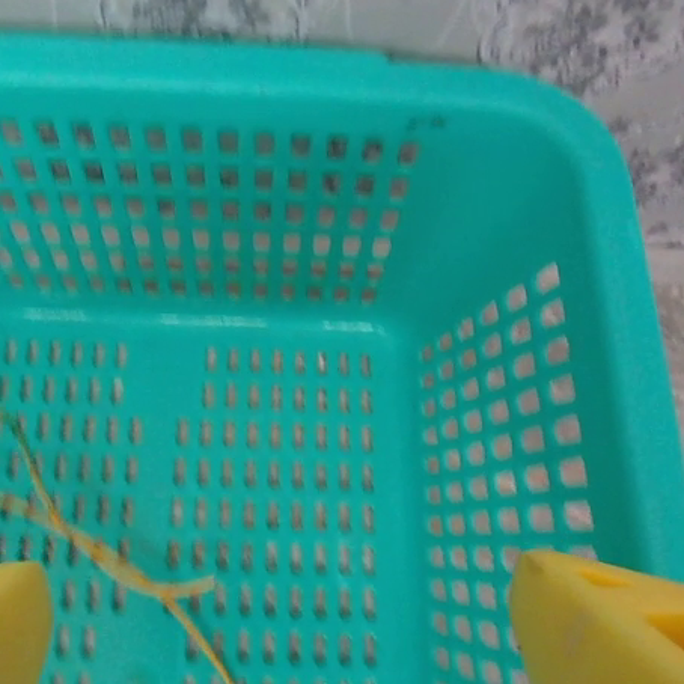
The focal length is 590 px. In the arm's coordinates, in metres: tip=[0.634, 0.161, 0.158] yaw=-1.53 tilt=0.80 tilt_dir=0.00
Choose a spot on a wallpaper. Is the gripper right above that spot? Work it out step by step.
Wallpaper: pixel (660, 67)
Spot straight below the gripper: (266, 582)
Offset right in the picture ≈ 0.125 m
Offset up in the picture ≈ 0.149 m
Picture right, in the arm's axes = (cos(yaw), sin(yaw)) = (cos(-1.53), sin(-1.53)) = (0.041, -0.999)
Picture up, in the arm's axes = (-sin(yaw), cos(yaw)) = (0.999, 0.041)
Move = offset right × picture right + offset up × picture up = 0.125 × (0.041, -0.999) + 0.149 × (0.999, 0.041) = (0.154, -0.119) m
Target = tip + move = (0.634, 0.161) + (0.154, -0.119) = (0.788, 0.042) m
Length of the move = √(0.154² + (-0.119)²) = 0.195 m
Lined up (within 0.02 m)? 0.195 ≥ 0.02, so no
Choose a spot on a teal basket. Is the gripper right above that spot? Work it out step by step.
Teal basket: pixel (309, 312)
Spot straight below the gripper: (266, 582)
Offset right in the picture ≈ 0.019 m
Offset up in the picture ≈ 0.101 m
Picture right, in the arm's axes = (cos(yaw), sin(yaw)) = (cos(-1.53), sin(-1.53)) = (0.041, -0.999)
Picture up, in the arm's axes = (-sin(yaw), cos(yaw)) = (0.999, 0.041)
Move = offset right × picture right + offset up × picture up = 0.019 × (0.041, -0.999) + 0.101 × (0.999, 0.041) = (0.102, -0.015) m
Target = tip + move = (0.634, 0.161) + (0.102, -0.015) = (0.736, 0.146) m
Length of the move = √(0.102² + (-0.015)²) = 0.103 m
Lined up (within 0.02 m)? 0.103 ≥ 0.02, so no
